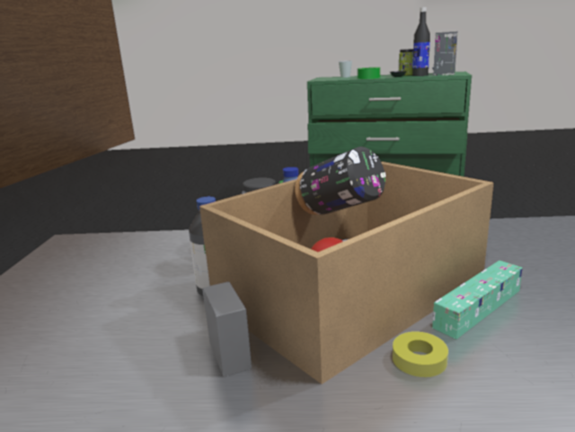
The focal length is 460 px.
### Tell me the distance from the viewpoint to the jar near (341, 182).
approximately 69 cm

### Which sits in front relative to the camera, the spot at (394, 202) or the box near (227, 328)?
the box near (227, 328)

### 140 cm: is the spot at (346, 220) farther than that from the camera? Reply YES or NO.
NO

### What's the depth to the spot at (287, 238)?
approximately 81 cm

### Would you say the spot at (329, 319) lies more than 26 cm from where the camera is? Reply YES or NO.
YES

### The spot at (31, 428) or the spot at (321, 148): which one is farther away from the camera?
the spot at (321, 148)

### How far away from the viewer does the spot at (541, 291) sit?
approximately 73 cm

